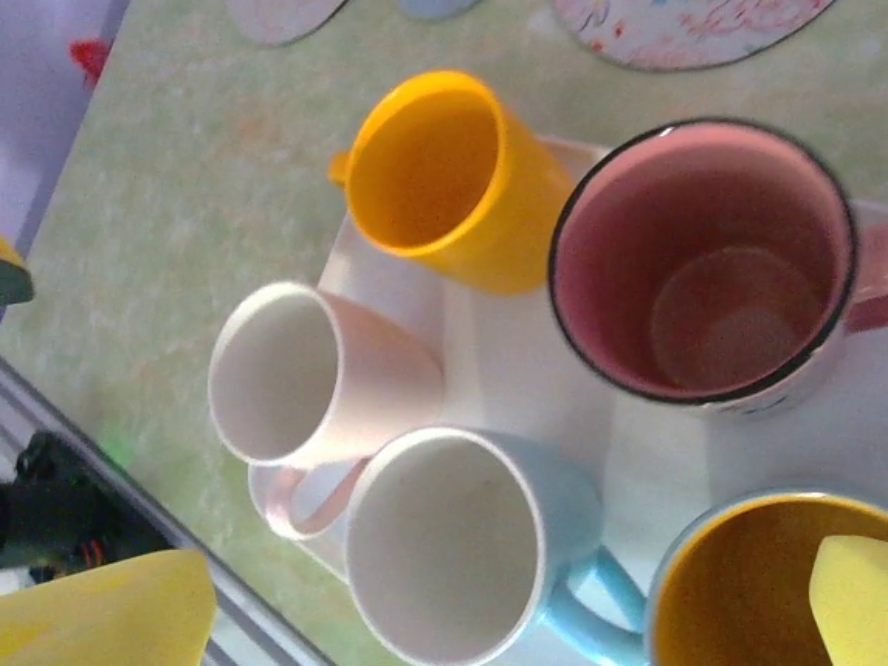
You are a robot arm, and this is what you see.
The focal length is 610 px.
How far off are the gripper fingertips from the yellow-lined cup seen at (729, 598)?
(A) 19.0 centimeters
(B) 41.6 centimeters
A
